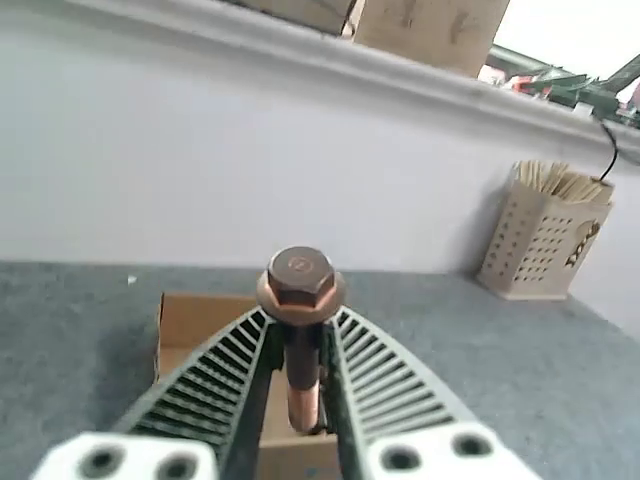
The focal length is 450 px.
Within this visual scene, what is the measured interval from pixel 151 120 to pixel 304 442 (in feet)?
1.104

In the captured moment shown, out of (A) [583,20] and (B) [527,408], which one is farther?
(A) [583,20]

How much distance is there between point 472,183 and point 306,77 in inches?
11.29

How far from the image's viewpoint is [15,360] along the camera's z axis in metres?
0.346

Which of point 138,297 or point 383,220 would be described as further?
point 383,220

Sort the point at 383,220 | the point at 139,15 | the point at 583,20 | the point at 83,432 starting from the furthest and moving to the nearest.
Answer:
1. the point at 583,20
2. the point at 383,220
3. the point at 139,15
4. the point at 83,432

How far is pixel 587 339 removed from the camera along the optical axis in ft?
1.985

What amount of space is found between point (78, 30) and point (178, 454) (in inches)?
17.36

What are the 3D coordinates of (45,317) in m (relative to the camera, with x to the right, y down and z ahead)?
(-0.242, 0.068, 0.399)

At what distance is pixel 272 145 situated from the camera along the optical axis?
0.509 metres

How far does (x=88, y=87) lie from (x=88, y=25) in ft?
0.175

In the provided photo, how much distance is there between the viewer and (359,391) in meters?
0.091

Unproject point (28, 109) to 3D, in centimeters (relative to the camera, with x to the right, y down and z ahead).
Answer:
(-25.9, -11.6, 40.2)

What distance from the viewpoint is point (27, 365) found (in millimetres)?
344

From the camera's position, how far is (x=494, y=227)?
0.689 m

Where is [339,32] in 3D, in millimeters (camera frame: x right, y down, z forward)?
(23, -241, 525)

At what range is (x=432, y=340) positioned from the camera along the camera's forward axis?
0.512m

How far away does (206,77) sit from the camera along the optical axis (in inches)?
18.15

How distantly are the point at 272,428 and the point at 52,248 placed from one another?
298 mm

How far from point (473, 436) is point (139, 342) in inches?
14.68

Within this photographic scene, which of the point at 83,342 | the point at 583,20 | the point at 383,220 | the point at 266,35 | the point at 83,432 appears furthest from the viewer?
the point at 583,20

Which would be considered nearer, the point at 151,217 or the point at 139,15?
the point at 139,15

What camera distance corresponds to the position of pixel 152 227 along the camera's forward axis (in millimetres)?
492
